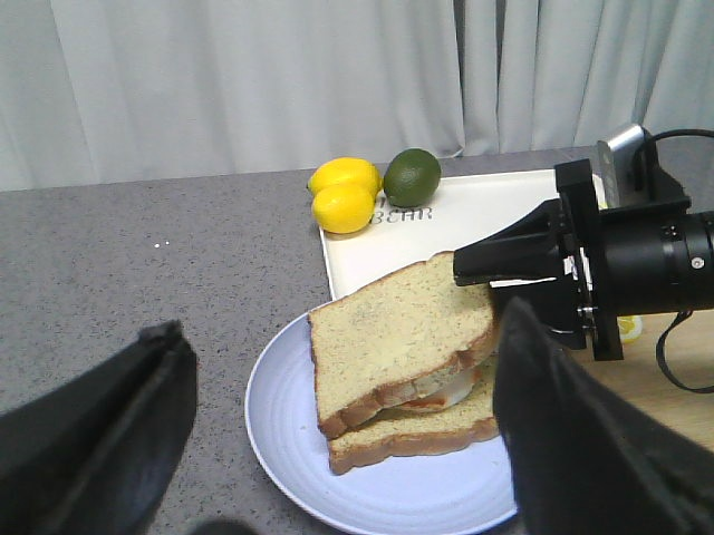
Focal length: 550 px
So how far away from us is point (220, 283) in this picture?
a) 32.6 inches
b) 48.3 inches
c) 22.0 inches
c) 22.0 inches

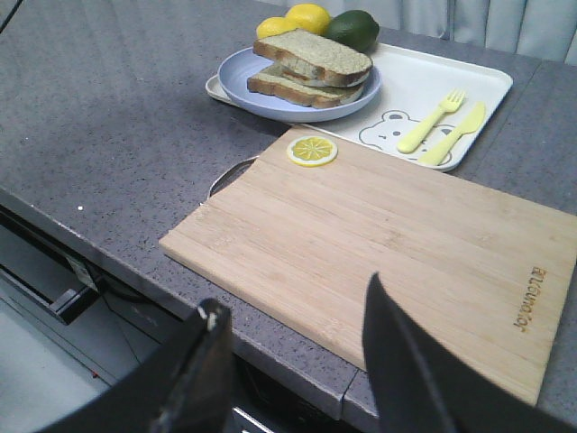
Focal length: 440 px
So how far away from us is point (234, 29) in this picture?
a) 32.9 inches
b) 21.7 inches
a) 32.9 inches

